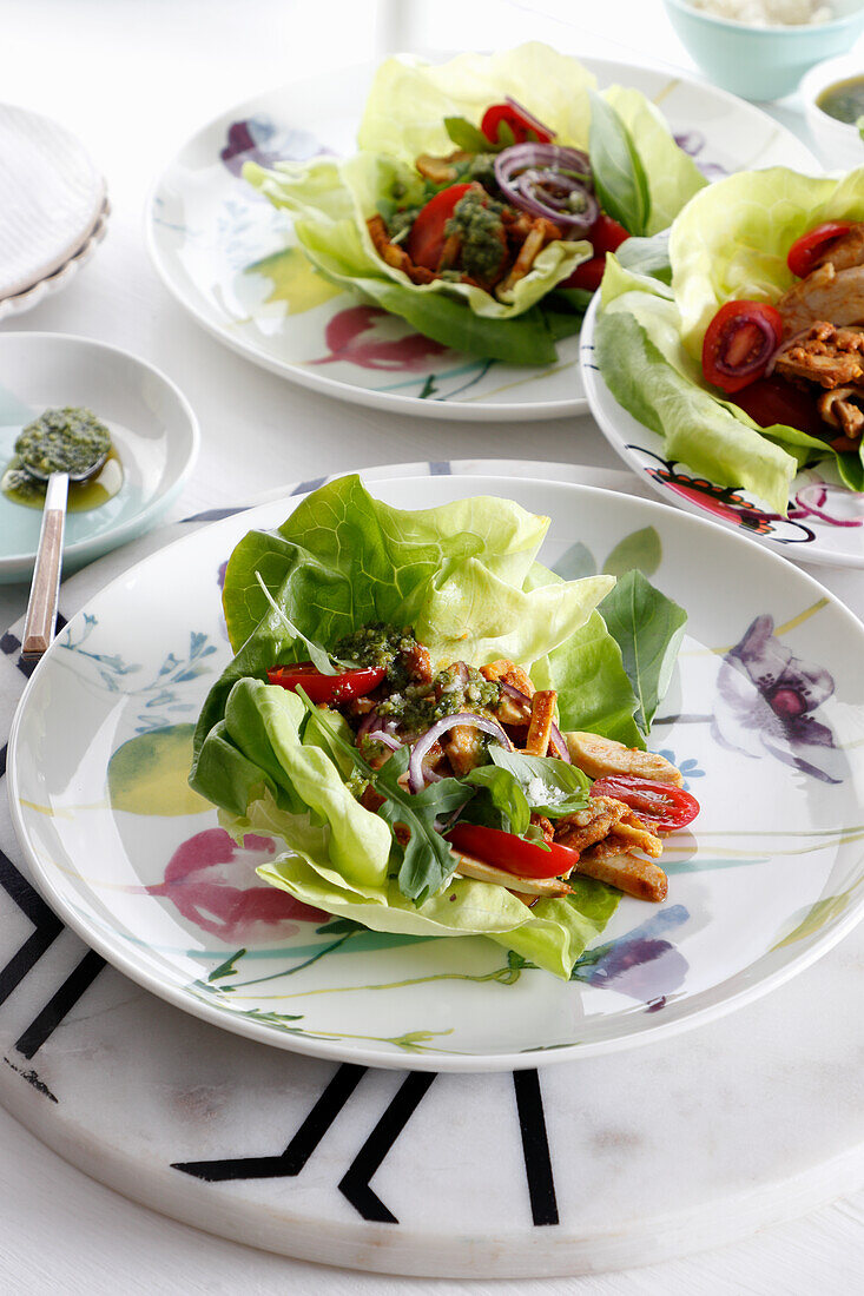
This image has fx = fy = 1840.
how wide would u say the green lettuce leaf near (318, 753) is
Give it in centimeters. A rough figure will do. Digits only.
14
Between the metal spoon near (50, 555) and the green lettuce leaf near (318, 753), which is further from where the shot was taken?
metal spoon
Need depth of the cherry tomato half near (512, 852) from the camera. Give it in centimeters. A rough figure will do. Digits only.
53
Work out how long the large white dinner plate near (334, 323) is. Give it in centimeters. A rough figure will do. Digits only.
29
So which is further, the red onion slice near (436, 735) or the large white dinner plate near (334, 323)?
large white dinner plate
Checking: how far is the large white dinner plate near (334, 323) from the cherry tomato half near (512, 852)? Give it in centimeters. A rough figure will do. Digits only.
32
